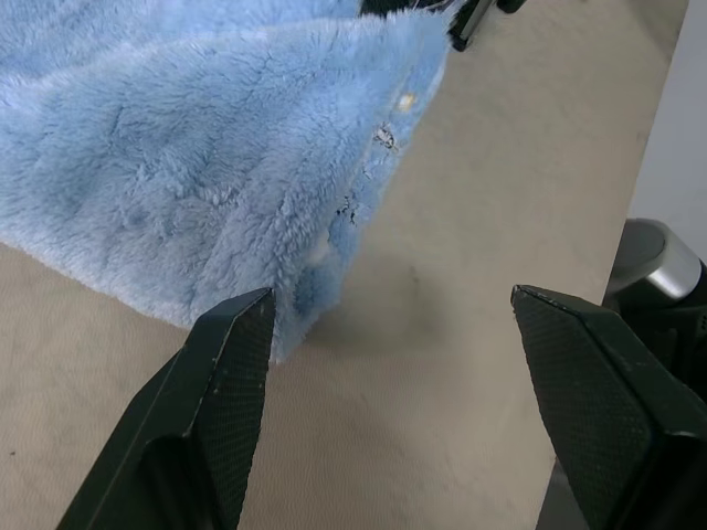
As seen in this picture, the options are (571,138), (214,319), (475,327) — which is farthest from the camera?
(571,138)

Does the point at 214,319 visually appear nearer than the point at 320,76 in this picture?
Yes

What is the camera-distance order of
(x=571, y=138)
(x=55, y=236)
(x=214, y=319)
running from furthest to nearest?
(x=571, y=138) → (x=55, y=236) → (x=214, y=319)

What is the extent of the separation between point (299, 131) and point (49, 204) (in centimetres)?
7.3

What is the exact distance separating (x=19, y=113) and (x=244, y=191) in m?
0.068

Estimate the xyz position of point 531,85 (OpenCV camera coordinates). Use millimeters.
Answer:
(96, -98, 234)

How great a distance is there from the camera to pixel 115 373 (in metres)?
0.125

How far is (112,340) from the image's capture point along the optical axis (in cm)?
12.6

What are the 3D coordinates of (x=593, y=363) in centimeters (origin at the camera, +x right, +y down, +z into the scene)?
(3.9, 1.6, 7.0)

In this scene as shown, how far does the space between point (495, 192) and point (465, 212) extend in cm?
2.1

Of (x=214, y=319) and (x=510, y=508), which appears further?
(x=510, y=508)

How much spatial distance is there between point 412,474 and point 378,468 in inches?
0.45

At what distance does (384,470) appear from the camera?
0.133 meters

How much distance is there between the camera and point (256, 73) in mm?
134

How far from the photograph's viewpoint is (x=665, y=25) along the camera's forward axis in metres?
0.302

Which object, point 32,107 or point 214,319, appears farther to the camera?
point 32,107

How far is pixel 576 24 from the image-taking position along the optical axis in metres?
0.273

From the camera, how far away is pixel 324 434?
0.132 m

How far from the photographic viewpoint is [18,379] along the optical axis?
12.0 cm

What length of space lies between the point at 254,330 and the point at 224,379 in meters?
0.019

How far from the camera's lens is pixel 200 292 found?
0.118 meters

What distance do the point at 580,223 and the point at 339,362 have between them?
0.445 feet

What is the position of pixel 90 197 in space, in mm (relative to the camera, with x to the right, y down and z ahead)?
(-73, -19, 120)
